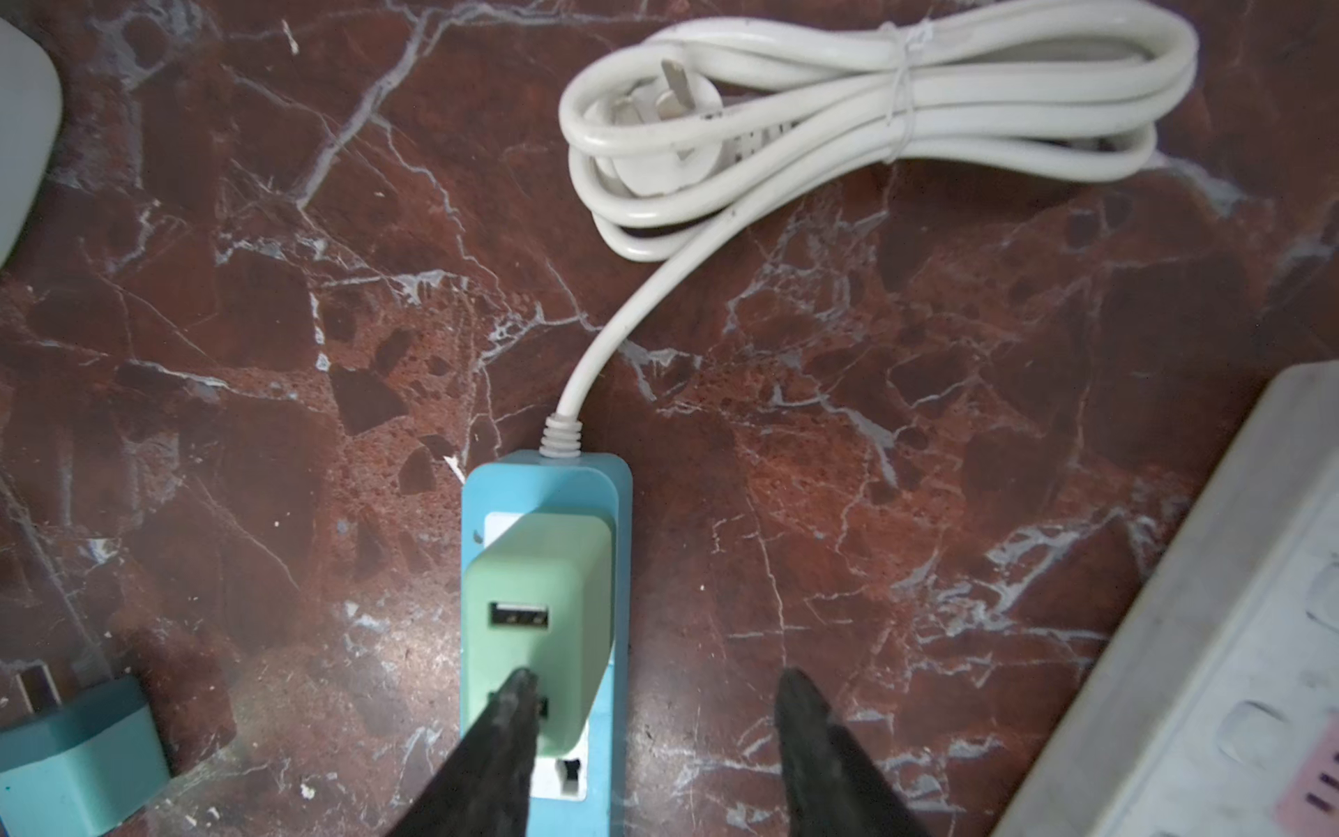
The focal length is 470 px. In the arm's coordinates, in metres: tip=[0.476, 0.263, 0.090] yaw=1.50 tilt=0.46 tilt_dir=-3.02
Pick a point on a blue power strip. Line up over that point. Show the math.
Blue power strip: at (620, 499)
Going straight down, the gripper lands at: (667, 566)
Error right in the picture ≈ -0.012 m
Error up in the picture ≈ 0.027 m
Picture right, in the arm's axes = (cos(yaw), sin(yaw)) = (cos(1.50), sin(1.50)) = (0.071, 0.997)
Picture up, in the arm's axes = (-sin(yaw), cos(yaw)) = (-0.997, 0.071)
Move = error right × picture right + error up × picture up = -0.012 × (0.071, 0.997) + 0.027 × (-0.997, 0.071) = (-0.028, -0.010) m
Goal = tip + move = (0.476, 0.263) + (-0.028, -0.010) = (0.448, 0.253) m
Length of the move = √((-0.028)² + (-0.010)²) = 0.030 m
Lined up to begin with (within 0.02 m)? 0.030 ≥ 0.02, so no
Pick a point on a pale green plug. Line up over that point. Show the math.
Pale green plug: at (540, 616)
Going straight down, the gripper lands at: (667, 566)
Error right in the picture ≈ -0.022 m
Error up in the picture ≈ 0.012 m, ignoring height (the point only appears below the landing spot because of the viewpoint)
Picture right, in the arm's axes = (cos(yaw), sin(yaw)) = (cos(1.50), sin(1.50)) = (0.071, 0.997)
Picture up, in the arm's axes = (-sin(yaw), cos(yaw)) = (-0.997, 0.071)
Move = error right × picture right + error up × picture up = -0.022 × (0.071, 0.997) + 0.012 × (-0.997, 0.071) = (-0.014, -0.021) m
Goal = tip + move = (0.476, 0.263) + (-0.014, -0.021) = (0.462, 0.242) m
Length of the move = √((-0.014)² + (-0.021)²) = 0.025 m
Lined up to begin with (within 0.02 m)? 0.025 ≥ 0.02, so no
